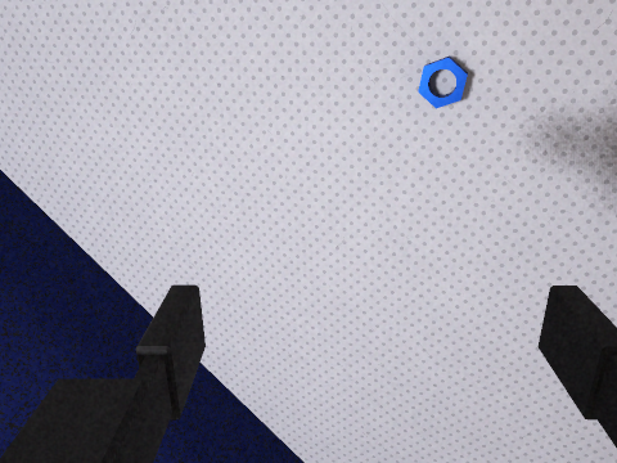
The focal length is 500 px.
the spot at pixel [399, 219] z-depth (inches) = 17.0
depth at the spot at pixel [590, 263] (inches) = 15.7
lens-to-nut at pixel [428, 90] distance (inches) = 14.5
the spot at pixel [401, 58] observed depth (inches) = 15.0
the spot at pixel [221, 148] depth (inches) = 18.1
